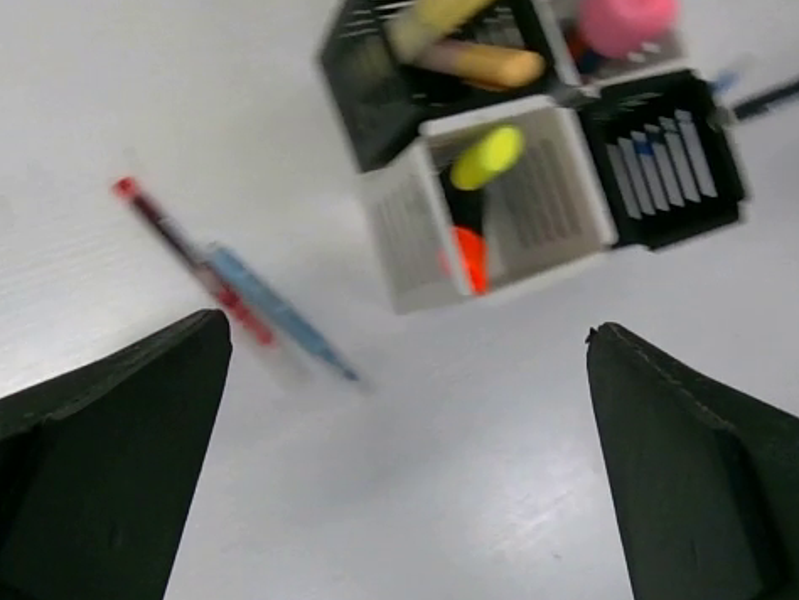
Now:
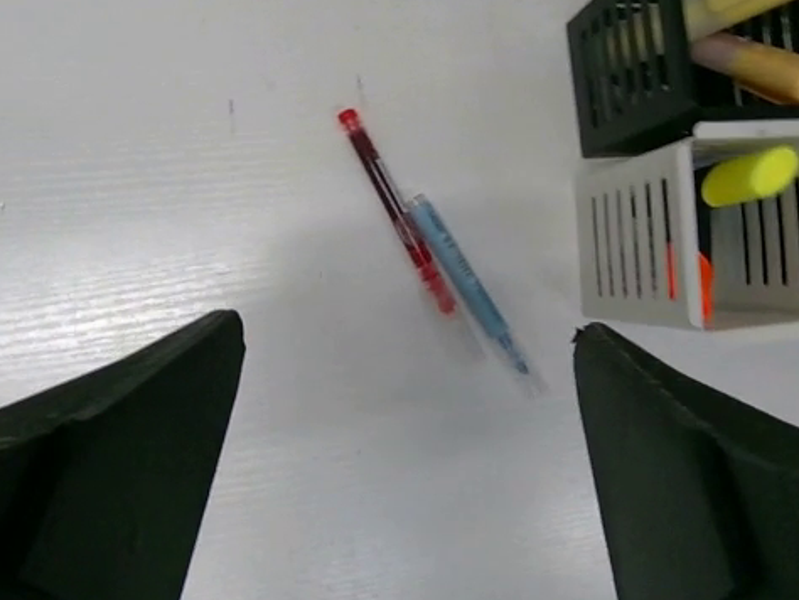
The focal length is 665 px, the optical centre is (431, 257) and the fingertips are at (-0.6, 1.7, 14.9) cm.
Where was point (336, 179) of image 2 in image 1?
[129, 246]
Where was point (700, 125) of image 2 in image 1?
[426, 125]
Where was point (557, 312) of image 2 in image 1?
[372, 316]
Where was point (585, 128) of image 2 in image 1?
[357, 147]
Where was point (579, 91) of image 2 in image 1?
[345, 115]
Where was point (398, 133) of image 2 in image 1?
[181, 190]
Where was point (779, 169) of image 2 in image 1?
[505, 147]
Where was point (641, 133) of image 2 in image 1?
[391, 142]
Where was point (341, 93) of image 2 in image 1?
[114, 164]
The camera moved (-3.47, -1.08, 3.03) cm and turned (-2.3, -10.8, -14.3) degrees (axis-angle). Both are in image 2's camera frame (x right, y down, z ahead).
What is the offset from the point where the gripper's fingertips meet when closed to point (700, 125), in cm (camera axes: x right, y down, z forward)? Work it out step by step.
Same point in image 1: (426, 125)
Lens distortion: small
Without the rotation = (426, 125) rotated by (2.3, 10.8, 14.3) degrees = (589, 113)
Parallax in x = 589 - 700 = -111 px
Pixels from centre = 589 - 431 = 158 px
Depth = (focal length * move right - pixels from centre * move ahead) / parallax = (665 * (-3.47) - 158 * 3.03) / (-111) = (-2307.55 - 478.74) / (-111) = -2786.29 / (-111) = 25.1 cm
Right of the camera = (x - centre x) * depth / focal length = (700 - 431) * 25.1 / 665 = 10.2 cm
Down from the camera = (y - centre y) * depth / focal length = (125 - 257) * 25.1 / 665 = -5.0 cm
From the fingertips = (right, down, depth) - fingertips = (10.2, -5.0, 25.1) - (-0.6, 1.7, 14.9) = (10.8, -6.7, 10.2) cm
Between the fingers? no
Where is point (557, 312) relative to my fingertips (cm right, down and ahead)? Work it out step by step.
Same point in image 1: (372, 316)
Lens distortion: small
Without the rotation = (372, 316) rotated by (2.3, 10.8, 14.3) degrees = (487, 289)
Parallax in x = 487 - 557 = -70 px
Pixels from centre = 487 - 431 = 56 px
Depth = (focal length * move right - pixels from centre * move ahead) / parallax = (665 * (-3.47) - 56 * 3.03) / (-70) = (-2307.55 - 169.68) / (-70) = -2477.23 / (-70) = 35.4 cm
Right of the camera = (x - centre x) * depth / focal length = (557 - 431) * 35.4 / 665 = 6.7 cm
Down from the camera = (y - centre y) * depth / focal length = (312 - 257) * 35.4 / 665 = 2.9 cm
From the fingertips = (right, down, depth) - fingertips = (6.7, 2.9, 35.4) - (-0.6, 1.7, 14.9) = (7.3, 1.2, 20.5) cm
Between the fingers? no
